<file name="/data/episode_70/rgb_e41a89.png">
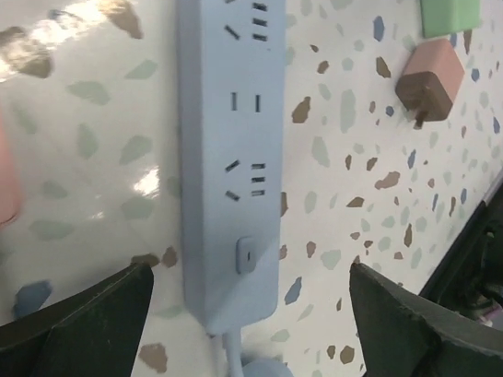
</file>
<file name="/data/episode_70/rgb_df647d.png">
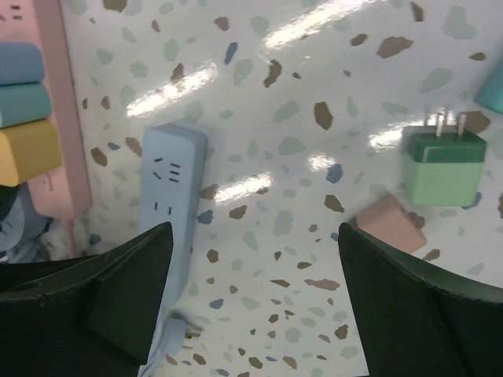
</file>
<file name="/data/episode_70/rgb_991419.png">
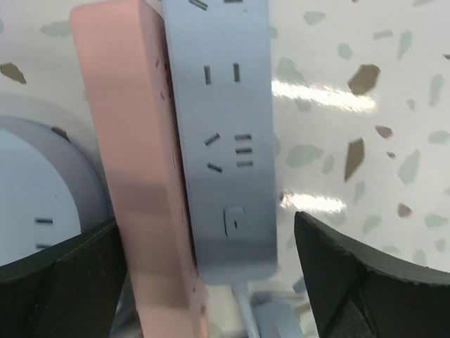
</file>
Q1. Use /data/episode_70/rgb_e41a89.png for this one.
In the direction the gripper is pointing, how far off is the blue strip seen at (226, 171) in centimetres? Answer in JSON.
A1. {"estimate_cm": 4.0}

